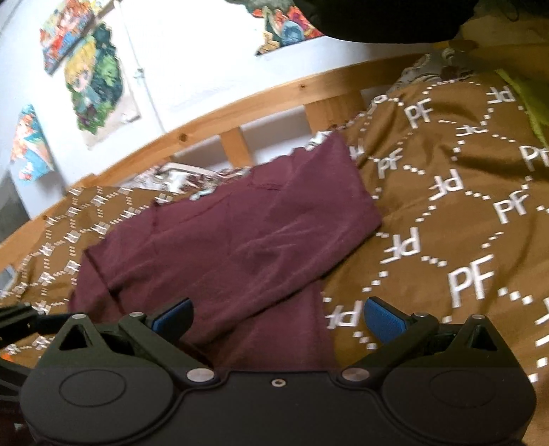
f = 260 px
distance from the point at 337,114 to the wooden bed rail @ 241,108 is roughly 20 cm
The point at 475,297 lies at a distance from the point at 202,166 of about 61 cm.
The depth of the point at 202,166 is 62 cm.
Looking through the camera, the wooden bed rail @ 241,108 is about 52 cm away.
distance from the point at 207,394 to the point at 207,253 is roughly 29 cm
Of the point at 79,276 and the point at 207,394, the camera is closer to the point at 207,394.
